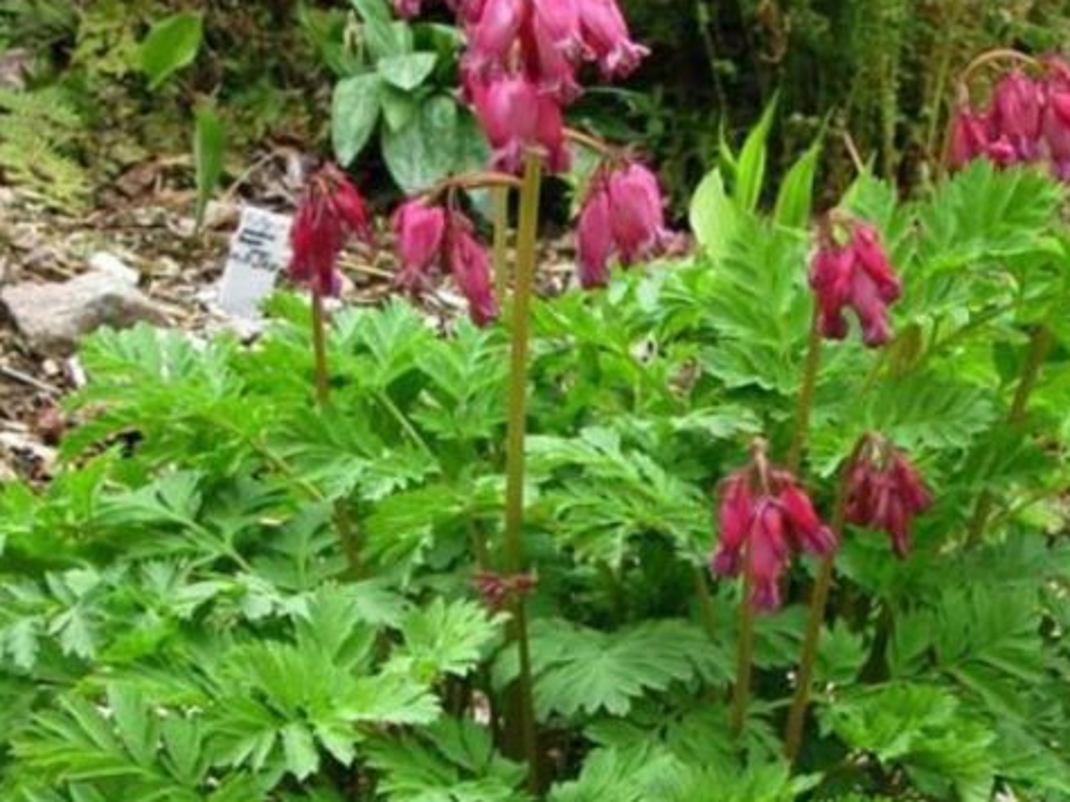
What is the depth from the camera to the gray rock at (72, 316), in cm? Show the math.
Edges: (15, 328), (154, 302)
Physical size parallel to the image plane ≈ 31.3 cm
Size in the image = √((154 − 15)² + (328 − 302)²) = 141 px
Focal length ≈ 2070 px
Depth = focal length × physical size / size in the image = 2070 × 31.3 / 141 = 459.5 cm
